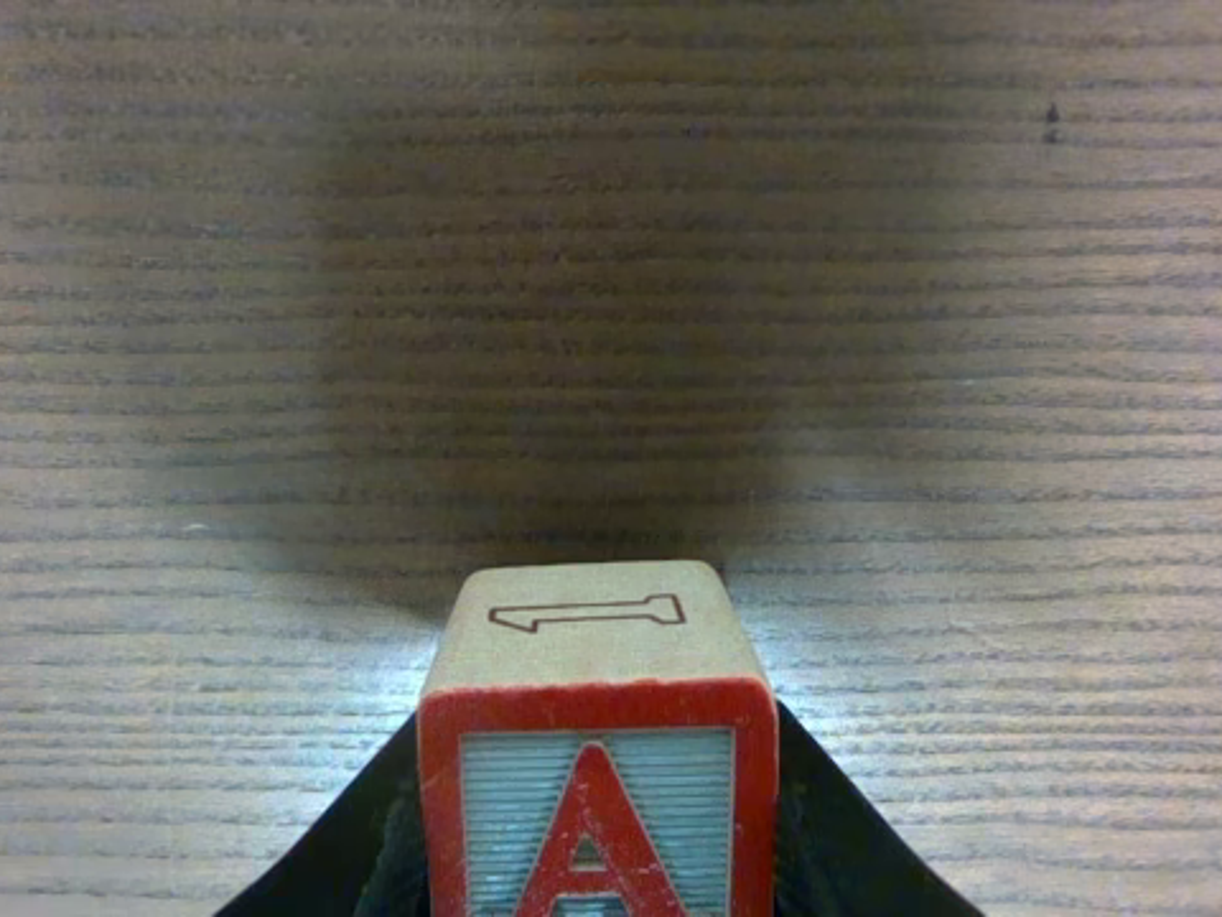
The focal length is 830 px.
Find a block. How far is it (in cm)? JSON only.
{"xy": [596, 704], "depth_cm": 6.8}
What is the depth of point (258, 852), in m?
0.064
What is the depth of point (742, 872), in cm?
7.1
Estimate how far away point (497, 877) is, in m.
0.070
